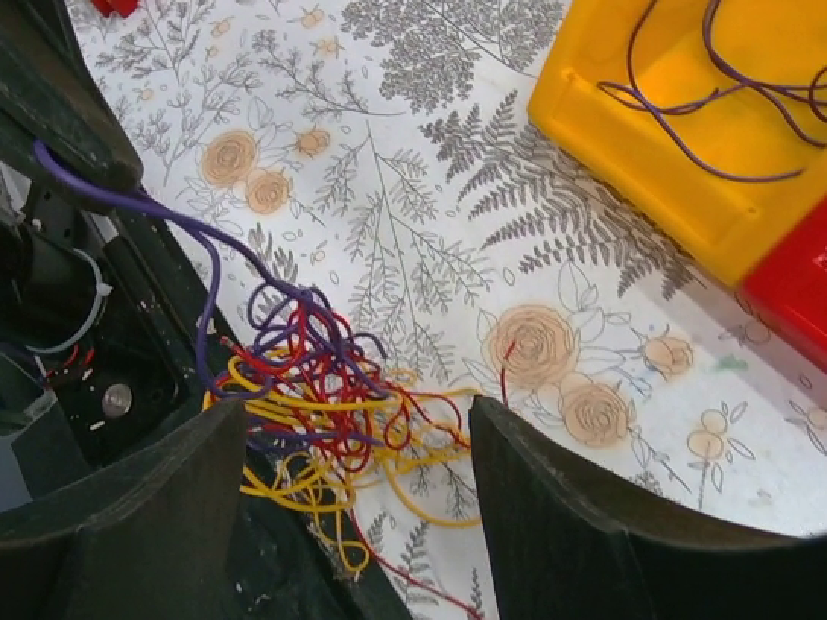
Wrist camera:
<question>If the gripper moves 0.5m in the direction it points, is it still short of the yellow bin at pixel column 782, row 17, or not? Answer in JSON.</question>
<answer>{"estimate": false}</answer>
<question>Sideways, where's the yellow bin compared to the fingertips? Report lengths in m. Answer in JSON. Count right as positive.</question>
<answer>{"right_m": 0.195}</answer>
